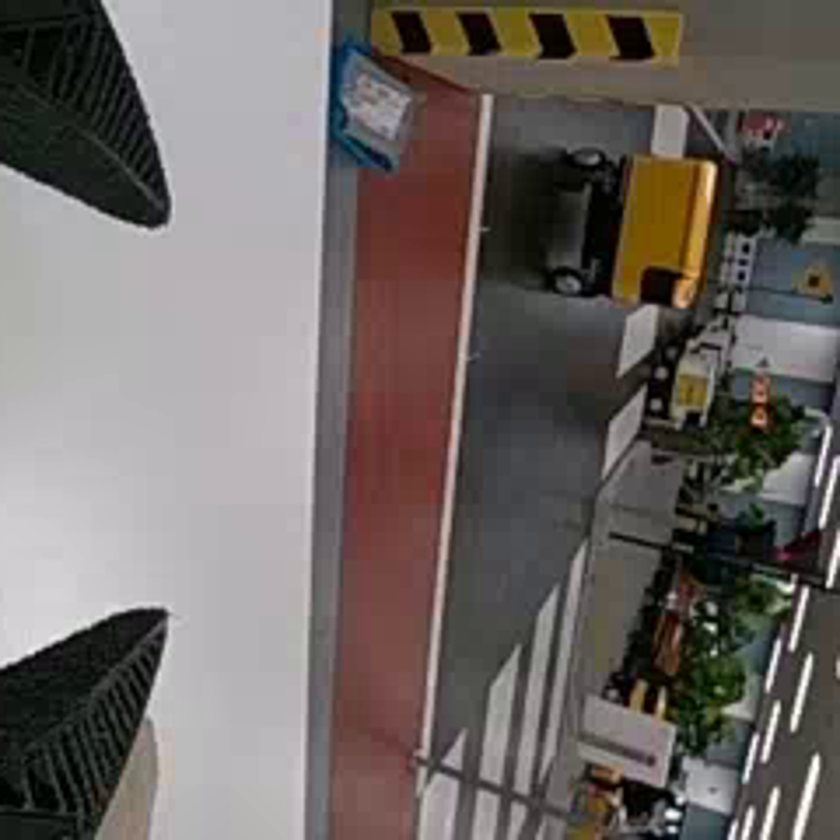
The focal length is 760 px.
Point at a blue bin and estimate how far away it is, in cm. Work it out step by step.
Pixel: (372, 106)
Edges: (368, 164), (377, 63)
Size in the image = √((377 - 368)² + (164 - 63)²) = 101 px
Real size ≈ 24.4 cm
Distance from the camera = focal length · real size / size in the image = 760 · 24.4 / 101 = 183.6 cm
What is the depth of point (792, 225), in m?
13.866
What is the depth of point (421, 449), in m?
2.986
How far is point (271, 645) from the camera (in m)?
0.556
